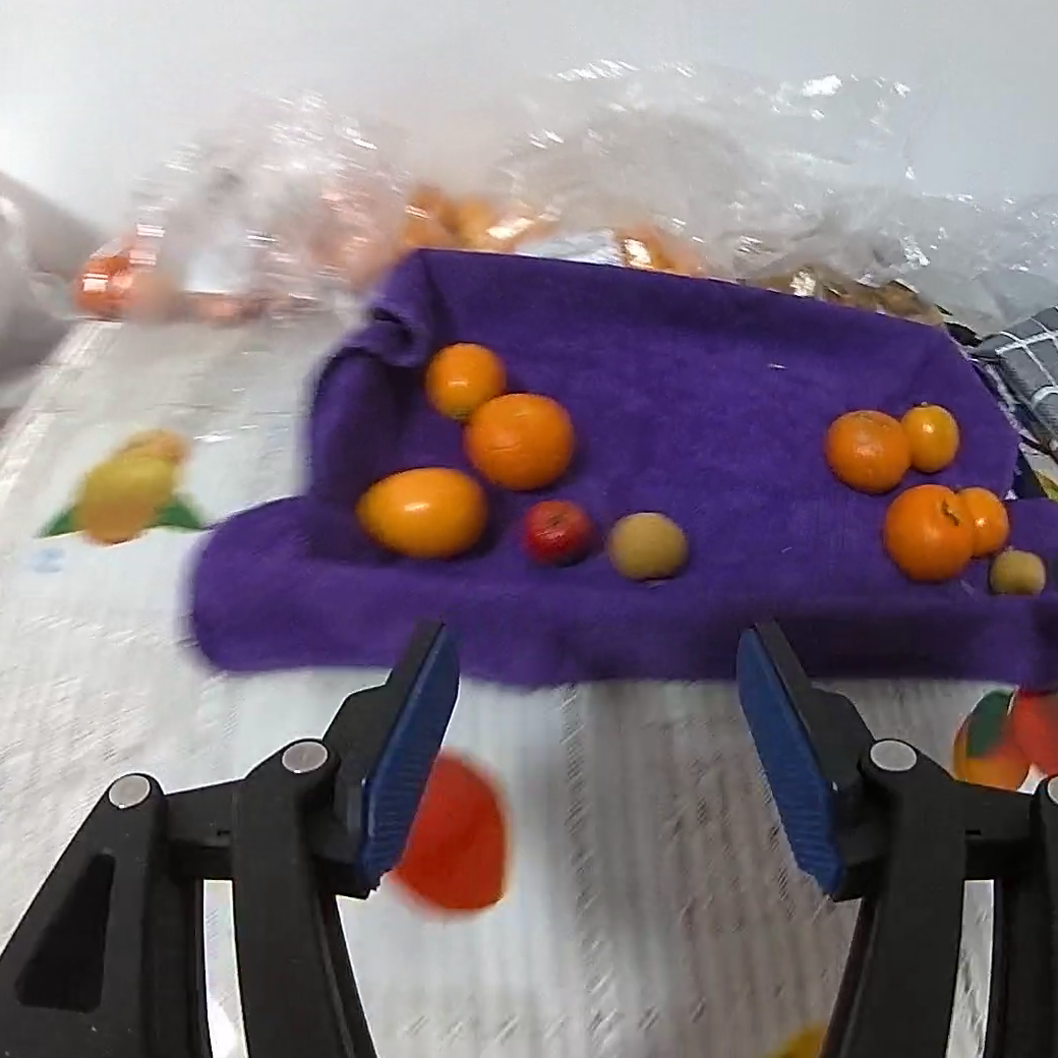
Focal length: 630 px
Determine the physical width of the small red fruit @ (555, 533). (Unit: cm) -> Close to 2.7 centimetres.
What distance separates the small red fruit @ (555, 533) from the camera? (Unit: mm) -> Around 216 millimetres.
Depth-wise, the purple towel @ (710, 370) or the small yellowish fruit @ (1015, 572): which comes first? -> The small yellowish fruit is closest.
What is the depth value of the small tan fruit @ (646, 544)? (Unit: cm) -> Close to 21.7 centimetres.
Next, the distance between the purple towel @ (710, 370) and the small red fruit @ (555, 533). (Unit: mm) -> It comes to 153 millimetres.
